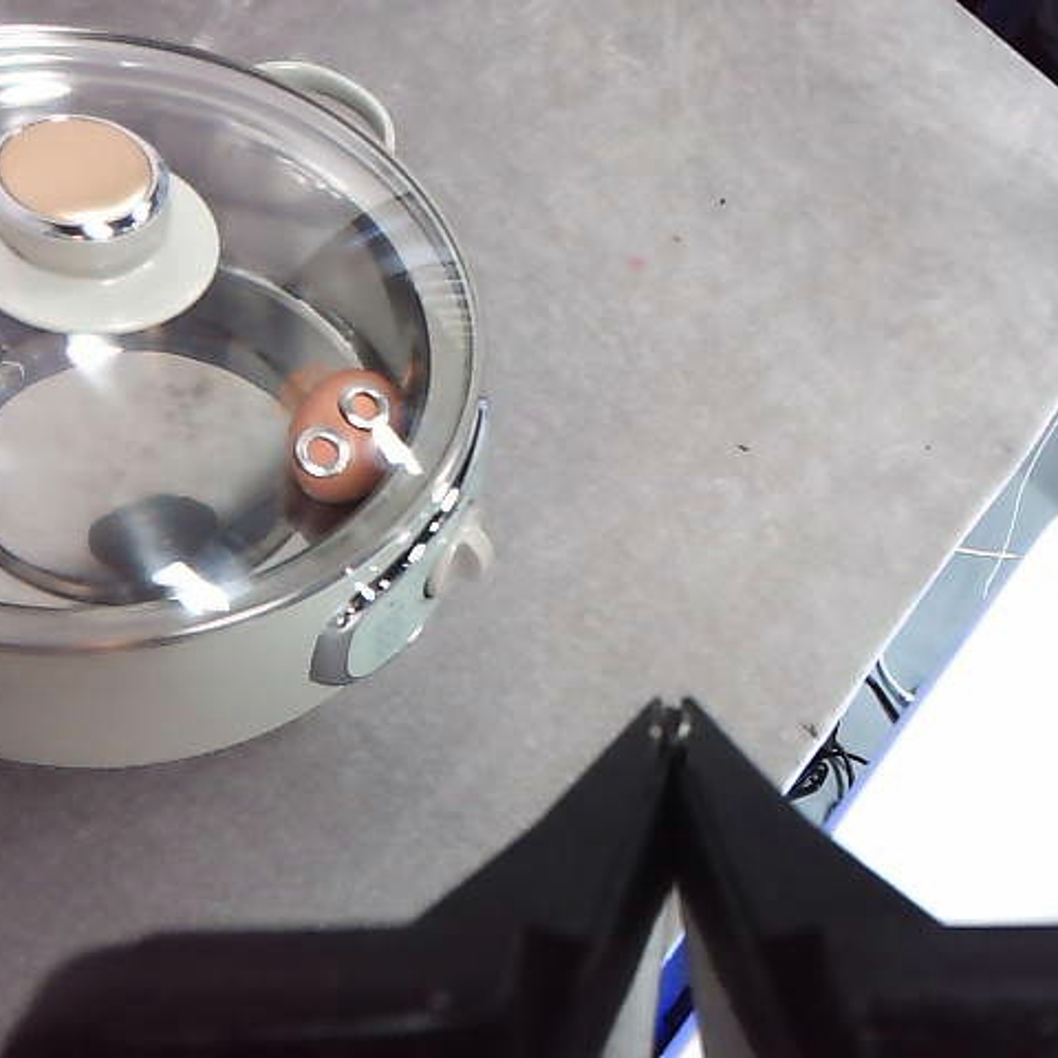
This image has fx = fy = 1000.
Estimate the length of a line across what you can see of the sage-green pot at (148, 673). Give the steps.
Actual size ≈ 26.2 cm
Edge pixels: (220, 56), (220, 750)
Apparent size = 750 − 56 = 694 px
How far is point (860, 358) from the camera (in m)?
0.624
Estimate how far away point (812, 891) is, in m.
0.083
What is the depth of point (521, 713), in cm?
45.1
